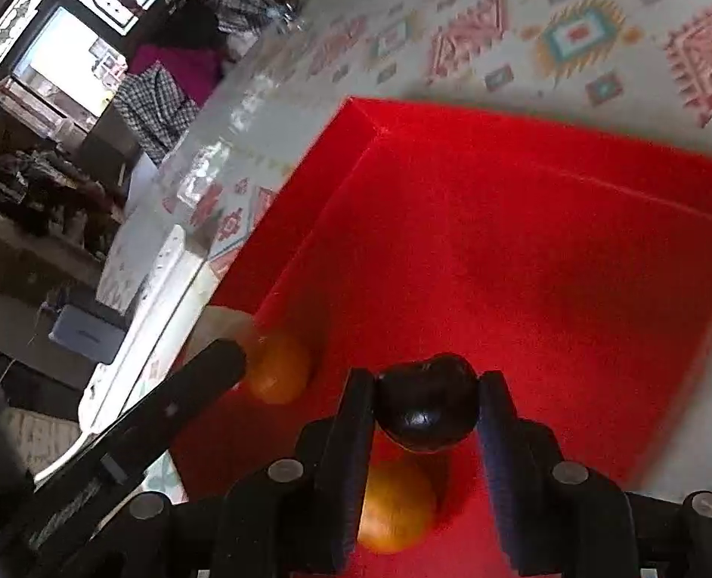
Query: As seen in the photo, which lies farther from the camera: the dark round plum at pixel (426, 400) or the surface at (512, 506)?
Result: the dark round plum at pixel (426, 400)
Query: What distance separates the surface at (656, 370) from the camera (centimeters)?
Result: About 12.3 centimeters from the camera.
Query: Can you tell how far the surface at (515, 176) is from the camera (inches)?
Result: I'd estimate 7.6 inches.
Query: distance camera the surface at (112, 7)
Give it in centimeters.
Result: The surface at (112, 7) sits about 360.6 centimeters away.
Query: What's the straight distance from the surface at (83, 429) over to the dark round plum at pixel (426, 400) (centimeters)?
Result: My estimate is 39.8 centimeters.
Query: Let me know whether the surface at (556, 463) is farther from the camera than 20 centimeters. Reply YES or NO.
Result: NO.
